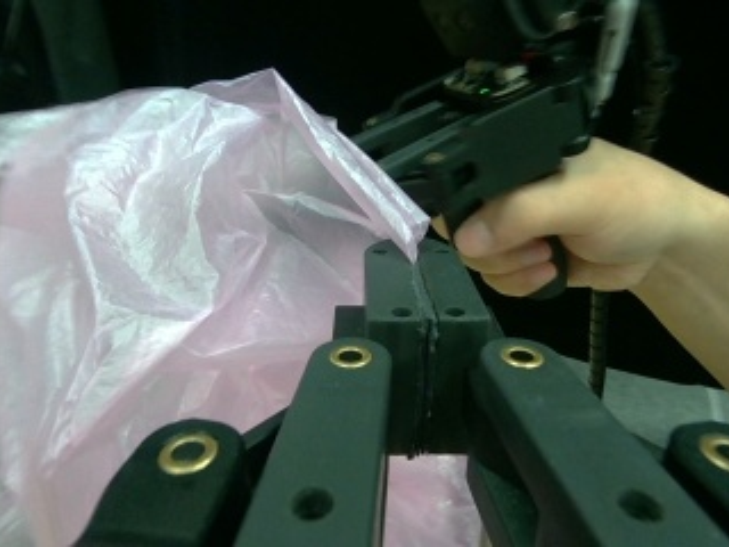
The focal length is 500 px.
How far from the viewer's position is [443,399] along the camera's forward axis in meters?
0.087

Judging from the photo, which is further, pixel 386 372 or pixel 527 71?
pixel 527 71

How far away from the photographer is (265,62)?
1120 mm

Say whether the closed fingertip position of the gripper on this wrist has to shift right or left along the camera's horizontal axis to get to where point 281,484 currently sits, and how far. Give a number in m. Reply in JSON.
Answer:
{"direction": "left", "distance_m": 0.019}

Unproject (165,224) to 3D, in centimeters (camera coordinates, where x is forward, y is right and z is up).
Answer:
(17.4, -7.0, 1.7)

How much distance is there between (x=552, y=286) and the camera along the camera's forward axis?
231 mm

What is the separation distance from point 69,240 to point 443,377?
0.145 metres

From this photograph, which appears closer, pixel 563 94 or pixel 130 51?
pixel 563 94

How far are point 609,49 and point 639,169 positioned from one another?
52mm

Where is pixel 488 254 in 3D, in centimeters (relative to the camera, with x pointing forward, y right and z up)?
(20.3, 5.1, 0.8)

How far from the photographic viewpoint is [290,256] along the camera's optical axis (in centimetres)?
18.0

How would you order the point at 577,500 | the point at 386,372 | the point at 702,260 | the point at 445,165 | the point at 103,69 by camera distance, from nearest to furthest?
1. the point at 577,500
2. the point at 386,372
3. the point at 445,165
4. the point at 702,260
5. the point at 103,69

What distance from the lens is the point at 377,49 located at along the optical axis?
0.961 meters

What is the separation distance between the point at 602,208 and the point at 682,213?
0.141 feet

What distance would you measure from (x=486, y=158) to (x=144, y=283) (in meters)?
0.126

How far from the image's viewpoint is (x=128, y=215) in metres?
0.172

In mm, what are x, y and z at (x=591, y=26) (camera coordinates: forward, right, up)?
(175, 81, 88)

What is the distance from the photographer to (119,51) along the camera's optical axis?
129.9cm

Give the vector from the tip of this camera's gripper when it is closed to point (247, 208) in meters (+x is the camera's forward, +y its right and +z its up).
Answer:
(0.068, -0.053, 0.026)

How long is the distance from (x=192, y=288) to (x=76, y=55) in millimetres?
1380

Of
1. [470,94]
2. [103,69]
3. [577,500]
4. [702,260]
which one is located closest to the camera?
[577,500]

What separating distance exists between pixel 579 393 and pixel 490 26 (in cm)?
15.2

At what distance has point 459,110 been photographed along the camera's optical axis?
20.4cm

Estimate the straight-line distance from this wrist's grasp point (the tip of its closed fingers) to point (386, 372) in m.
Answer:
0.041

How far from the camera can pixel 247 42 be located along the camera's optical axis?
44.20 inches

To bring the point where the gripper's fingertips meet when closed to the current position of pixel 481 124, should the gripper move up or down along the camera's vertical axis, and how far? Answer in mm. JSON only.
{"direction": "up", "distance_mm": 53}

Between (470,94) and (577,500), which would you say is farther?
(470,94)
